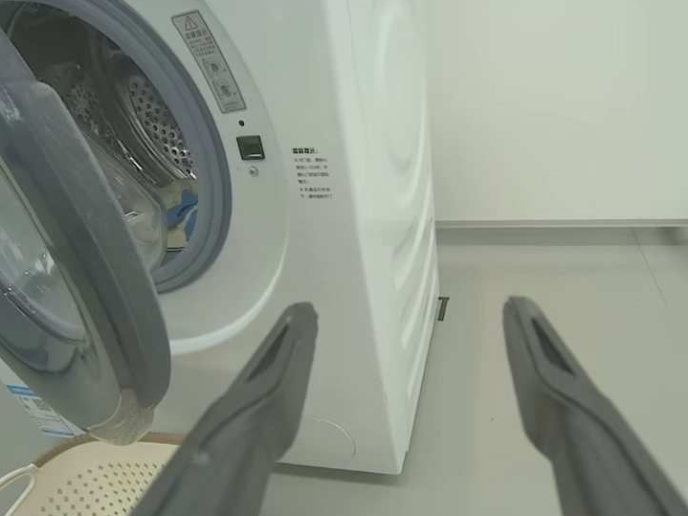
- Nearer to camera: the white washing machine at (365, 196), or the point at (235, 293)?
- the white washing machine at (365, 196)
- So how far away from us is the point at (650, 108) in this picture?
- approx. 89.1 cm
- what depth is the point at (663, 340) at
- approx. 77.2 cm
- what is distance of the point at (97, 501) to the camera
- approx. 64.4 cm
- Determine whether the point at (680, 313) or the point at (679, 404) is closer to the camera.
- the point at (679, 404)
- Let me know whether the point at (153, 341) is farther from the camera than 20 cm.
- yes
